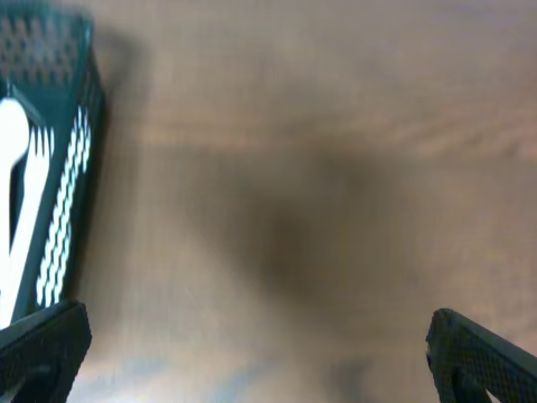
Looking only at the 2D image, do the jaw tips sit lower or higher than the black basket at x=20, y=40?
Lower
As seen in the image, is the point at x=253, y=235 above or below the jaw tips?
Above
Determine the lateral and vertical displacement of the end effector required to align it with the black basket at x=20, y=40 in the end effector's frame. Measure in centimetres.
Left by 19.9 cm / up by 6.7 cm
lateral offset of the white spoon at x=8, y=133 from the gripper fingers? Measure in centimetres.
Left by 21.6 cm
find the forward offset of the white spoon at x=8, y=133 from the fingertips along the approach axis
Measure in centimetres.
Approx. 23.5 cm
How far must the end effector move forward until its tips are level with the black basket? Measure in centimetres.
Approx. 25.7 cm
